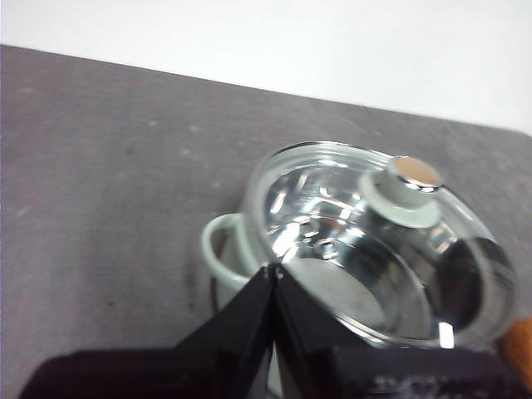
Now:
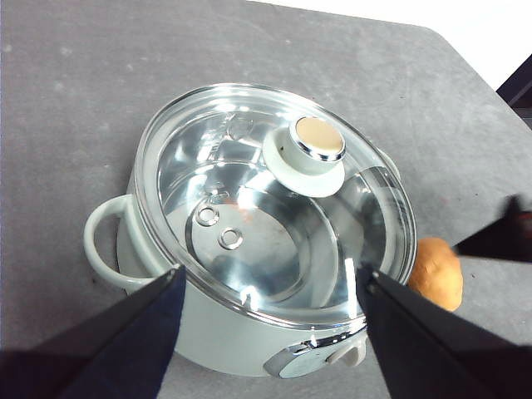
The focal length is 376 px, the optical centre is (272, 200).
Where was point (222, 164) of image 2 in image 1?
[317, 216]
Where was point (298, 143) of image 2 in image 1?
[396, 176]
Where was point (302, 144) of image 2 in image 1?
[400, 177]
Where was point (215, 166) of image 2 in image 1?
[311, 218]
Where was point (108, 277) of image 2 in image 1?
[218, 272]
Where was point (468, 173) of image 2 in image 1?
out of view
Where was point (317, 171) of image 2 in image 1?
[412, 204]
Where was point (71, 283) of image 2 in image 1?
[173, 303]
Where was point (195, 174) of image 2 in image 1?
[293, 221]
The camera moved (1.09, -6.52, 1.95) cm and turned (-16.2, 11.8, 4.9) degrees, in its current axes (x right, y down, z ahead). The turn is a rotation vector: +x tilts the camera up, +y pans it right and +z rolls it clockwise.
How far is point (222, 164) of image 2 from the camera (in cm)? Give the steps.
In image 1: (317, 216)
Lens distortion: small
Corrected for the turn = (317, 216) rotated by (16.2, -11.8, -4.9) degrees = (236, 107)
Shift in y = 107 − 164 = -57 px
Pixels from centre = 107 − 200 = -93 px
Depth = (focal length × move down − pixels from centre × move ahead) ÷ shift = (376 × (-6.52) − (-93) × 1.95) ÷ (-57) = (-2451.52 − (-181.35)) ÷ (-57) = -2270.17 ÷ (-57) = 39.8 cm
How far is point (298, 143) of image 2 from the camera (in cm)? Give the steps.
In image 1: (396, 176)
Lens distortion: small
Corrected for the turn = (396, 176) rotated by (16.2, -11.8, -4.9) degrees = (312, 60)
Shift in y = 60 − 143 = -83 px
Pixels from centre = 60 − 200 = -140 px
Depth = (focal length × move down − pixels from centre × move ahead) ÷ shift = (376 × (-6.52) − (-140) × 1.95) ÷ (-83) = (-2451.52 − (-273)) ÷ (-83) = -2178.52 ÷ (-83) = 26.2 cm
